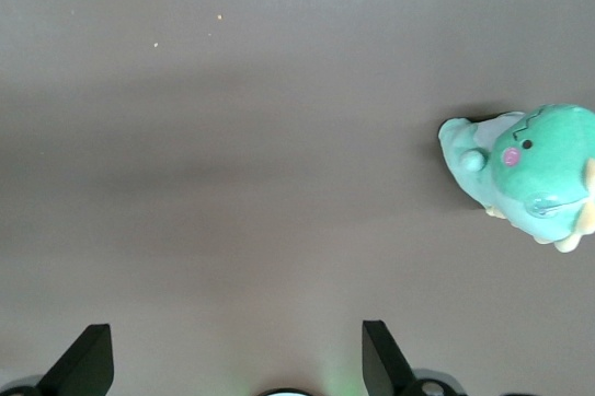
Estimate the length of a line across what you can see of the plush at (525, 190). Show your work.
True size ≈ 11.1 cm
Edge pixels: (525, 113), (525, 232)
Apparent size = 232 − 113 = 119 px
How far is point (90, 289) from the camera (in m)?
0.611
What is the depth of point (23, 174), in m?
0.548
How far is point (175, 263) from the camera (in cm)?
59.0
